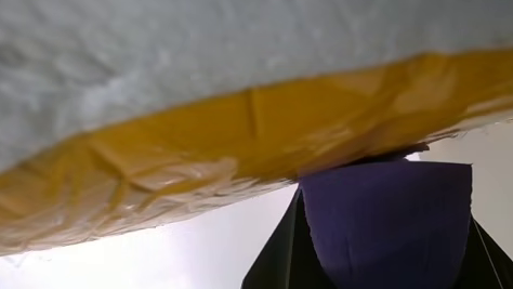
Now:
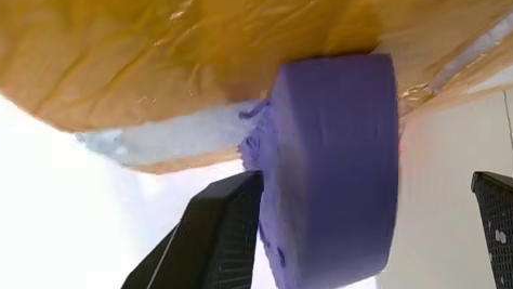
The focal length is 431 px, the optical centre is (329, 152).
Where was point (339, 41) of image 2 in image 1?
moved
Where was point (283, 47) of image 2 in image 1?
moved
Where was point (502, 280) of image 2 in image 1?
on the gripper
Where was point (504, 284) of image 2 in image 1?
on the gripper
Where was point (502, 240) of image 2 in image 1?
on the gripper
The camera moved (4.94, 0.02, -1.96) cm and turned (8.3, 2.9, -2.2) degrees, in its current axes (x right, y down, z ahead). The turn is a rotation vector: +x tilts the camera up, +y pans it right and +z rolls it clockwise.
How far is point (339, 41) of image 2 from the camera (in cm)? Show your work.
In image 1: it moved, so can't triangulate
Depth ~ 7.7 cm
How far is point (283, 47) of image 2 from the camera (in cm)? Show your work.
In image 1: it moved, so can't triangulate
Depth ~ 7.4 cm
